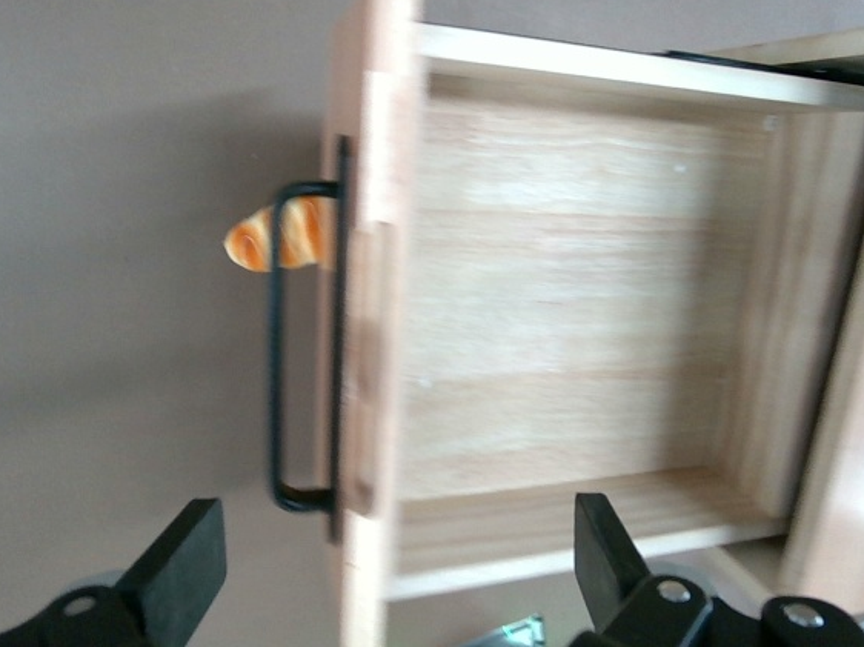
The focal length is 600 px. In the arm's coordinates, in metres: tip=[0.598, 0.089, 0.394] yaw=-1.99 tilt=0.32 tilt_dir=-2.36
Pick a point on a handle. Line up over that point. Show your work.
Handle: at (277, 355)
Spot straight below the gripper: (340, 345)
Offset right in the picture ≈ -0.026 m
Offset up in the picture ≈ -0.015 m
Picture right, in the arm's axes = (cos(yaw), sin(yaw)) = (cos(-1.99), sin(-1.99)) = (-0.407, -0.913)
Picture up, in the arm's axes = (-sin(yaw), cos(yaw)) = (0.913, -0.407)
Move = offset right × picture right + offset up × picture up = -0.026 × (-0.407, -0.913) + (-0.015) × (0.913, -0.407) = (-0.003, 0.030) m
Goal = tip + move = (0.598, 0.089) + (-0.003, 0.030) = (0.595, 0.119) m
Distance to move = √((-0.003)² + 0.030²) = 0.030 m
Lined up already (within 0.02 m)? 0.030 ≥ 0.02, so no
